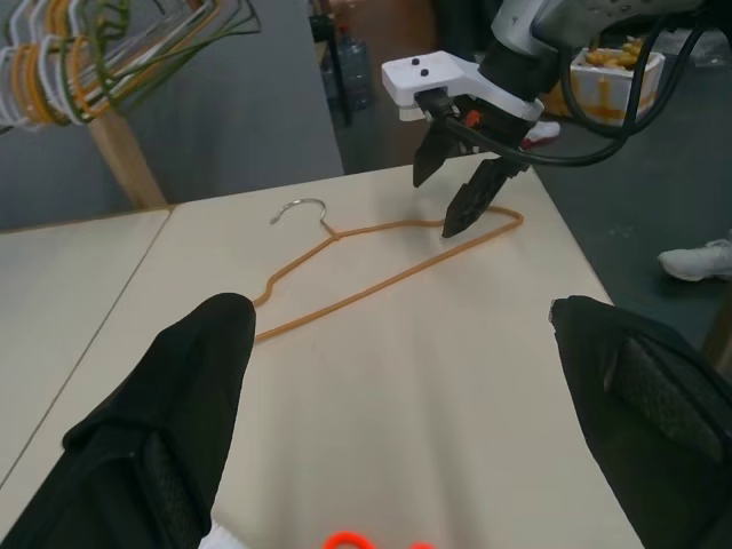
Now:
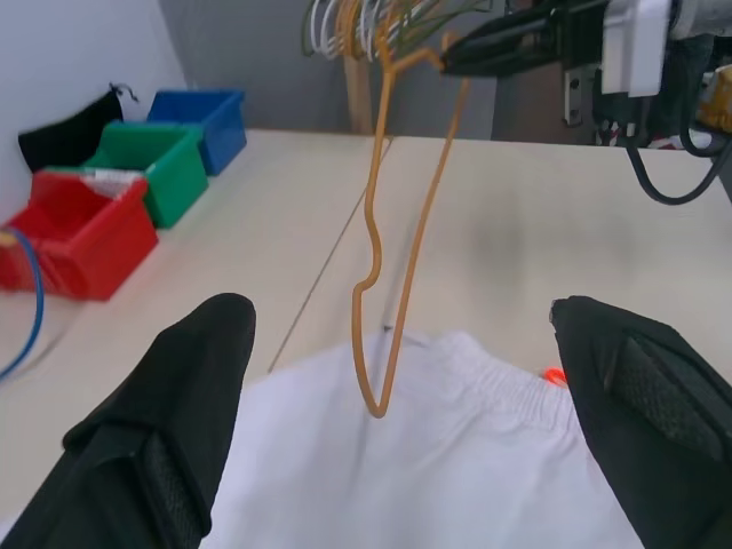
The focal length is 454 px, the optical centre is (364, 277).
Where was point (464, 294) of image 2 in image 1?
hidden
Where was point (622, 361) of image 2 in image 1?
on the gripper
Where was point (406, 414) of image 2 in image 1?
out of view
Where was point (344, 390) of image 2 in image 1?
out of view
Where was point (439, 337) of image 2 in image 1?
hidden
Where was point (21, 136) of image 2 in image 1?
out of view
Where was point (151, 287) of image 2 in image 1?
out of view
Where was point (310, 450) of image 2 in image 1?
out of view
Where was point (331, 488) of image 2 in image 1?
out of view
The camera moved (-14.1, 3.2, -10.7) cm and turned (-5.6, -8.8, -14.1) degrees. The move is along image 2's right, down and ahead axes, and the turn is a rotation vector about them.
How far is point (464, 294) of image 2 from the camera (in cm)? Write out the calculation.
Match in image 1: hidden, so can't triangulate
Depth ~ 39.3 cm
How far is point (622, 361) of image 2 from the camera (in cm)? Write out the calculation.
Match in image 1: it moves with the camera, so can't triangulate
Depth ~ 7.2 cm
